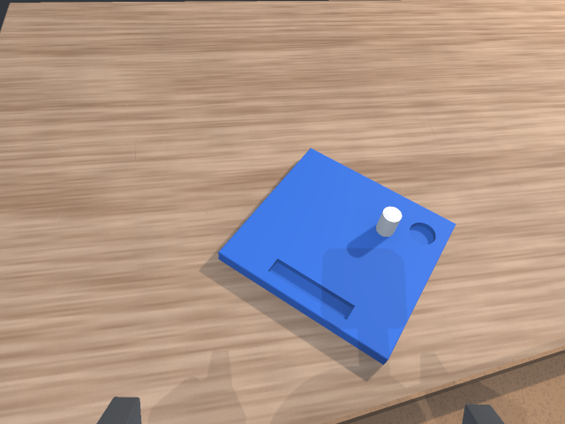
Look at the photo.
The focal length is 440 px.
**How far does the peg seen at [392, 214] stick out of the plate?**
17 mm

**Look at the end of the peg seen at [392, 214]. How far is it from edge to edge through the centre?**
12 mm

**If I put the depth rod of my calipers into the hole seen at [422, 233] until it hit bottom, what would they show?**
4 mm

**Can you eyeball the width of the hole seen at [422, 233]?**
18 mm

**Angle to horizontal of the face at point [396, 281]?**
0 degrees

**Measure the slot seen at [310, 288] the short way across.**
11 mm

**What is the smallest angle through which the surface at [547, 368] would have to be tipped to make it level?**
0 degrees

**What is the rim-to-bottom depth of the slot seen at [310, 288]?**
5 mm

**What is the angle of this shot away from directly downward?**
36 degrees

